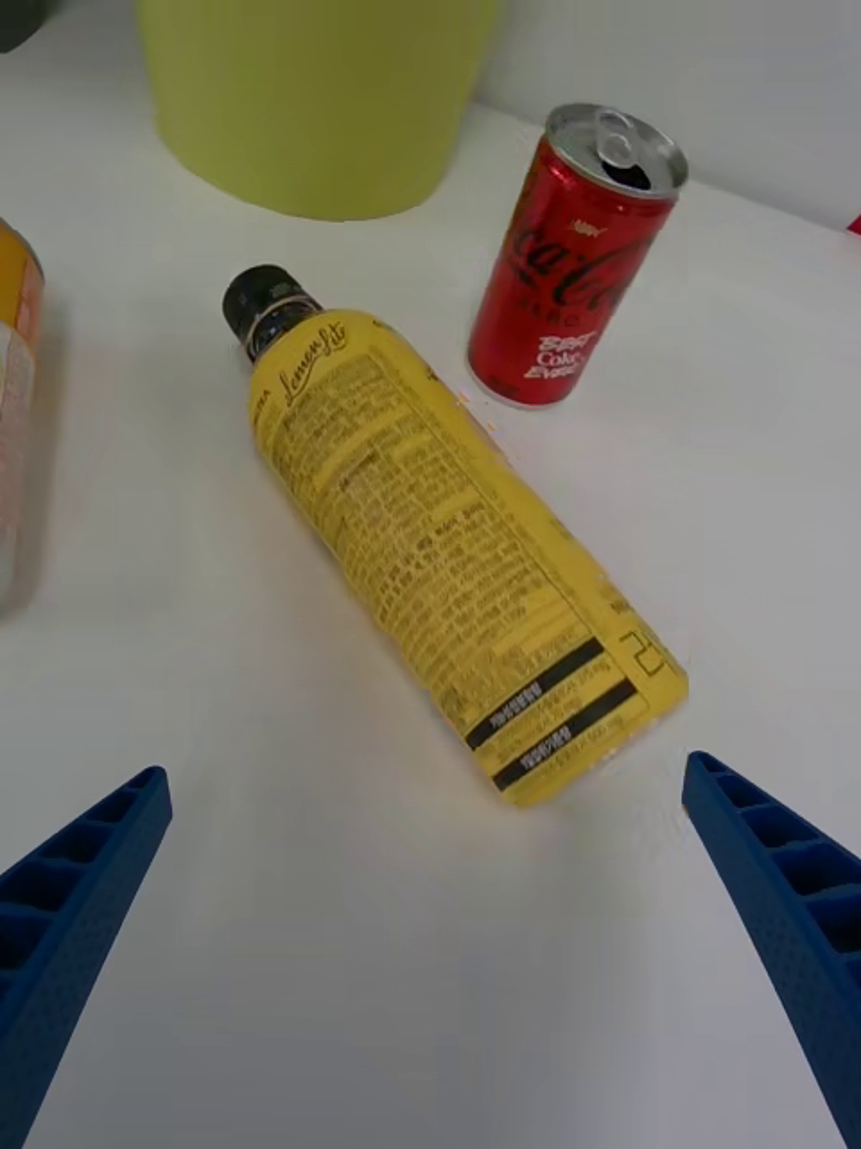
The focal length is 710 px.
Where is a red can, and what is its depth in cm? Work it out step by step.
Location: (571, 259)
Endpoints: (506, 233), (632, 282)
Size in pixels = √((632 - 506)² + (282 - 233)²) = 135 px
Physical size ≈ 5.0 cm
Depth = focal length · physical size / size in pixels = 710 · 5.0 / 135 = 26.3 cm
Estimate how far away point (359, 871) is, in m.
0.20
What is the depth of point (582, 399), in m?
0.33
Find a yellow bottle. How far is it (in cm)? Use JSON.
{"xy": [449, 564], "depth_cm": 19.3}
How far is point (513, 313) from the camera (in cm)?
27.6
